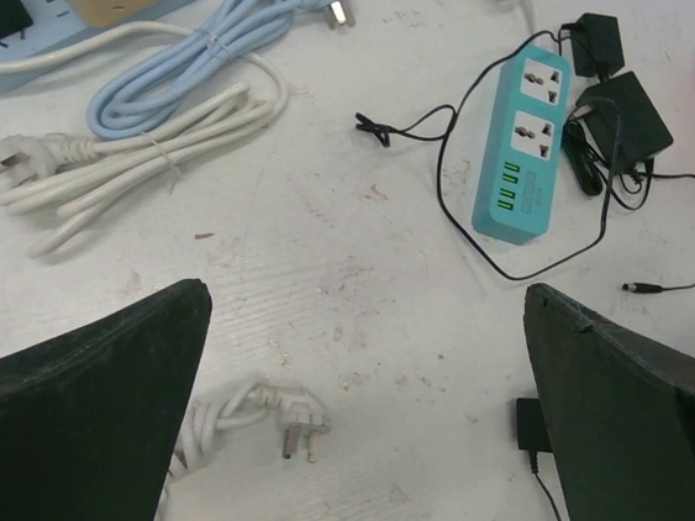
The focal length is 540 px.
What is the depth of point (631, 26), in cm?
50.8
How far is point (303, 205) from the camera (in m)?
0.385
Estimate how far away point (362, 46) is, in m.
0.430
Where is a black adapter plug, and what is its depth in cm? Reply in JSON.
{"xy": [595, 30], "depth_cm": 46.3}
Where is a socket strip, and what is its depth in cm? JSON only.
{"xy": [522, 151], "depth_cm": 40.6}
